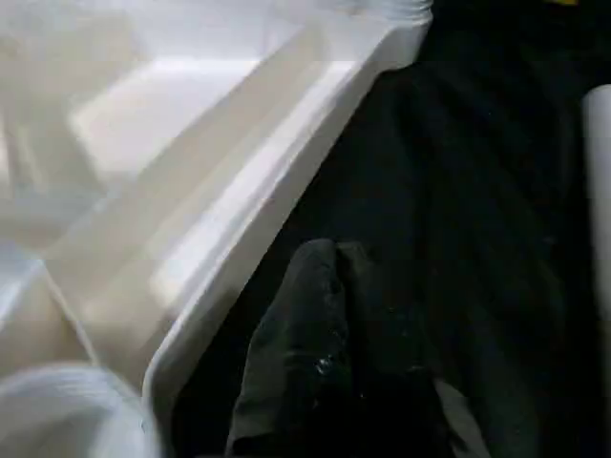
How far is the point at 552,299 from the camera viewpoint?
175mm

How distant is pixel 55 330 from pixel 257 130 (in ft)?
0.38

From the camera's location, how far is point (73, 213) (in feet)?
0.65

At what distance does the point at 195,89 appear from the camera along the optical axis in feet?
0.96

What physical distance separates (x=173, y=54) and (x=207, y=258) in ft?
0.74

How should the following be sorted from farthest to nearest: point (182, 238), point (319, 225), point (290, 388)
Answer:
point (182, 238)
point (319, 225)
point (290, 388)

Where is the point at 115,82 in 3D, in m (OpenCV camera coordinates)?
(-0.148, -0.116, 0.296)

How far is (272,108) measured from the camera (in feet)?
0.58

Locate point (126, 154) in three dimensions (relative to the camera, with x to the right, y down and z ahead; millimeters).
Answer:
(-111, -47, 236)

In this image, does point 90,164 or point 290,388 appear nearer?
point 290,388

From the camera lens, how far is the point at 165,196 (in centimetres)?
19.7

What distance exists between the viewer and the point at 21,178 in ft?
0.69

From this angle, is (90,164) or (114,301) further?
(90,164)

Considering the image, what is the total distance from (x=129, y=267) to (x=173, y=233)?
1.17 inches

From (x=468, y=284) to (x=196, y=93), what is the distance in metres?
0.23

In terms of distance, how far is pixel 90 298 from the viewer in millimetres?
146

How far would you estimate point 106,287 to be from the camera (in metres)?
0.15
